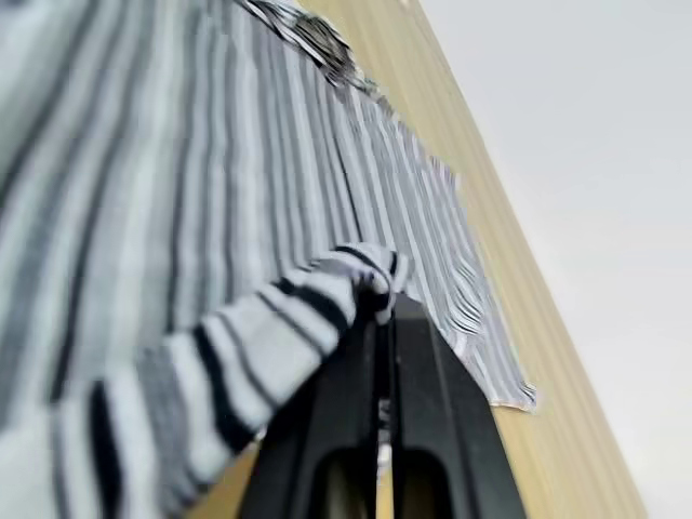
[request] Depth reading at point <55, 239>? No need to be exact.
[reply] 101 millimeters
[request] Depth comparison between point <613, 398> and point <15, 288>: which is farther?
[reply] point <613, 398>
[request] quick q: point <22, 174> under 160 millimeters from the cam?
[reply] yes
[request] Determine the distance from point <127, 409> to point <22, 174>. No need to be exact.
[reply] 84 millimeters
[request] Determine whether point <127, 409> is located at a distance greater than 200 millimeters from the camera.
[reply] no
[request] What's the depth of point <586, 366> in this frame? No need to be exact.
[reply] 602 millimeters
